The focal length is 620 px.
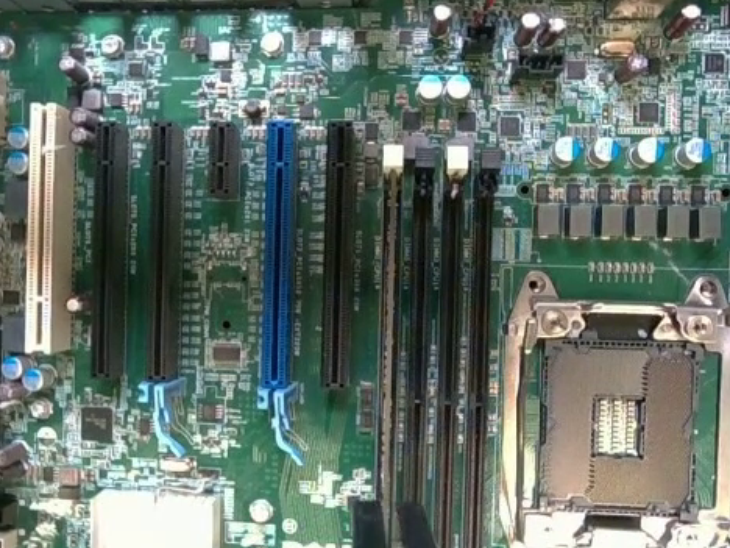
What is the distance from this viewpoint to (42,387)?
0.214 meters

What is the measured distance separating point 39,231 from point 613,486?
0.701ft

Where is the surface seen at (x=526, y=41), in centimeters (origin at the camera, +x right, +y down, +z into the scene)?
(5.4, -7.8, 21.0)

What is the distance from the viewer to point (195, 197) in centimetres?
21.8

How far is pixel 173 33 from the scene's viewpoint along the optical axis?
219 mm

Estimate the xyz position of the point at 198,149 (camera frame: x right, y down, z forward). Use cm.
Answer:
(-5.9, -4.5, 21.8)

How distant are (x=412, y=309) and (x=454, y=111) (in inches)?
2.75

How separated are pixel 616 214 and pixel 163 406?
0.164 metres

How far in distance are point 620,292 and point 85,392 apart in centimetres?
19.2

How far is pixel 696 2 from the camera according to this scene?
0.693ft

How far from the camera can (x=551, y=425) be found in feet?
0.689

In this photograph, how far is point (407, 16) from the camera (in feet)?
0.709

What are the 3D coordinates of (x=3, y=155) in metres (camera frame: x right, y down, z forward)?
(-0.133, -0.044, 0.220)

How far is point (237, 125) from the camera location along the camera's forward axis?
0.716 ft

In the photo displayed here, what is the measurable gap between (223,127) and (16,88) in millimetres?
83

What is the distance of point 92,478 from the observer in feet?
0.712

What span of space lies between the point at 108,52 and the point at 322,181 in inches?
3.59

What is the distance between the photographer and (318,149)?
8.52 inches
